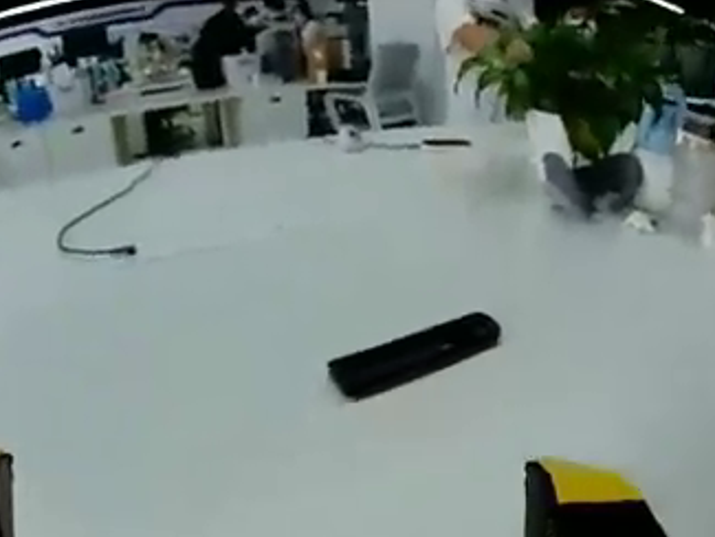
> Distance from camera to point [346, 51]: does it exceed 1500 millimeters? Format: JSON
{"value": true}
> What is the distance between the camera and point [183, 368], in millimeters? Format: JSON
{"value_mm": 355}
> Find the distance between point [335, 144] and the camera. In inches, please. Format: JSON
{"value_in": 43.3}
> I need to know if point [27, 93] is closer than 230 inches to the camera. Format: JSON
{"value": true}
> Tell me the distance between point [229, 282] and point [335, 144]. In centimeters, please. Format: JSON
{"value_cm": 69.6}
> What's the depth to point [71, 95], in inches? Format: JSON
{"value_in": 106.2}
